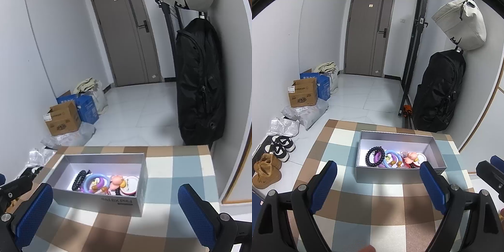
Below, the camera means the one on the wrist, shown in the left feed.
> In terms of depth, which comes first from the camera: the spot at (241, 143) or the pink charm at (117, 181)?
That's the pink charm at (117, 181).
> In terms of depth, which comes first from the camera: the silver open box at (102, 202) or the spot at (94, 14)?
That's the silver open box at (102, 202).
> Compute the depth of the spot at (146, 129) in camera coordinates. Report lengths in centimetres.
125.8 cm or so.
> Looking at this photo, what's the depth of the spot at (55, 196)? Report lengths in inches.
It's 9.6 in away.
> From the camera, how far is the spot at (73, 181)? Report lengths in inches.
Close to 12.7 in.
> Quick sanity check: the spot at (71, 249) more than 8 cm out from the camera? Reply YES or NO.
YES
